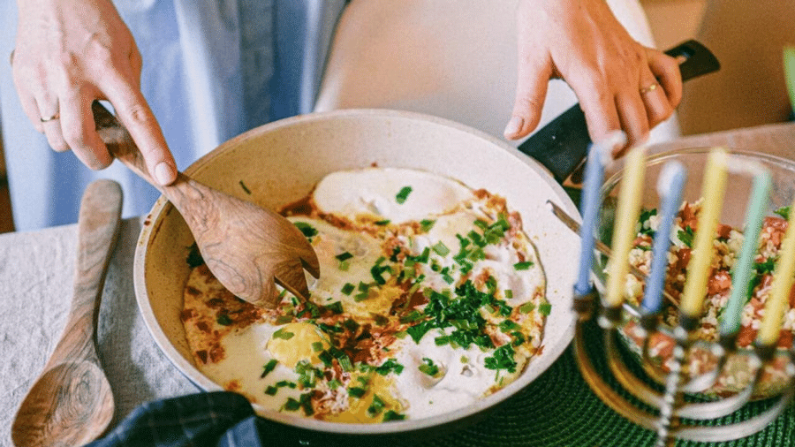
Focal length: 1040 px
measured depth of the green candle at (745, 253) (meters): 0.56
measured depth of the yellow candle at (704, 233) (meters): 0.55
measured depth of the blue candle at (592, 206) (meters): 0.59
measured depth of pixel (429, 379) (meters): 0.86
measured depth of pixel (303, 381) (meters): 0.85
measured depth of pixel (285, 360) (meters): 0.86
